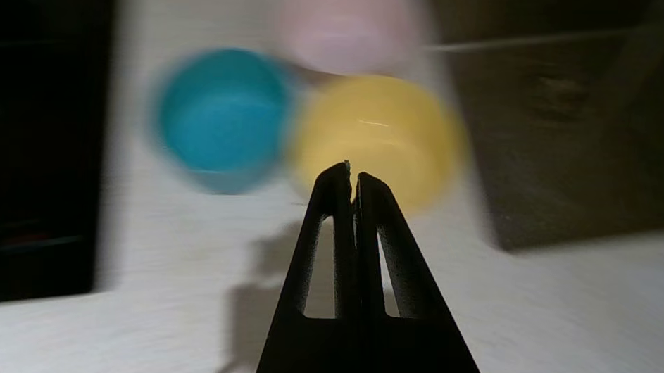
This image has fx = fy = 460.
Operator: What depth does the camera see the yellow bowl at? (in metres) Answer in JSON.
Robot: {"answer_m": 0.412}
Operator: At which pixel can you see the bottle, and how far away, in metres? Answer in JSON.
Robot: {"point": null, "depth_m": null}
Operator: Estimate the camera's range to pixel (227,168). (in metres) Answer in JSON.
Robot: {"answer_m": 0.380}
